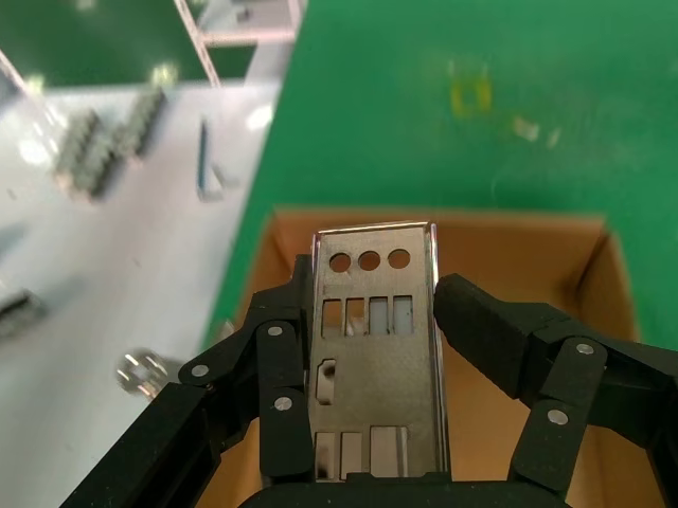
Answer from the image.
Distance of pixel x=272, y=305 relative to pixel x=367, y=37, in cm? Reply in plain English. Measured point to point, pixel x=367, y=37 and pixel x=272, y=305 are 39.1cm apart.
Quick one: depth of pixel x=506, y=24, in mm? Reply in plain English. The distance between the lens and pixel x=506, y=24 is 430mm.
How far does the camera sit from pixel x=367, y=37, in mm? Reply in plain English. From the viewpoint of this photo, pixel x=367, y=37 is 450mm away.
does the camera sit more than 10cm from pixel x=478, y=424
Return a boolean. true
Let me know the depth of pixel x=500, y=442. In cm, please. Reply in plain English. Pixel x=500, y=442 is at a depth of 23.9cm.
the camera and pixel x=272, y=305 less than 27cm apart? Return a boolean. true
